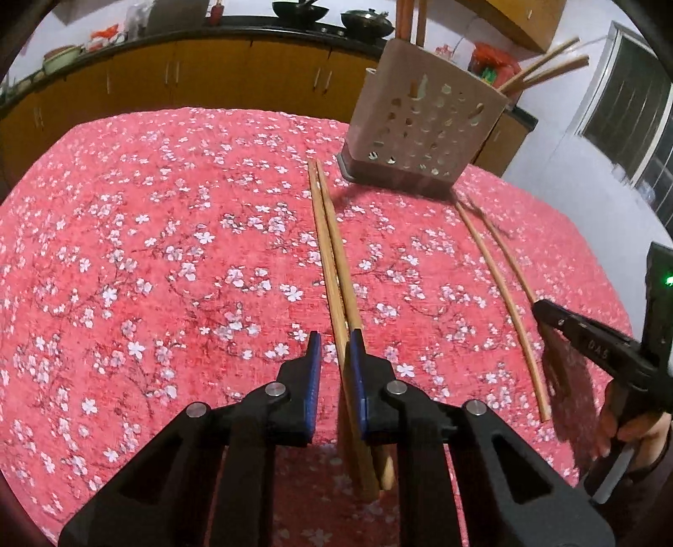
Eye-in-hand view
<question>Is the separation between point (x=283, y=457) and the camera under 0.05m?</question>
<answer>no</answer>
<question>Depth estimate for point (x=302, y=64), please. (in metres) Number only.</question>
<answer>0.937</answer>
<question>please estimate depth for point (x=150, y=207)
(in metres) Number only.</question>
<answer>0.154</answer>
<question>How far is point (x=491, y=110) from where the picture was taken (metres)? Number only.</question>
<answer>0.179</answer>
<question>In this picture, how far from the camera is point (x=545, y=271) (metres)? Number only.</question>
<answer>0.263</answer>
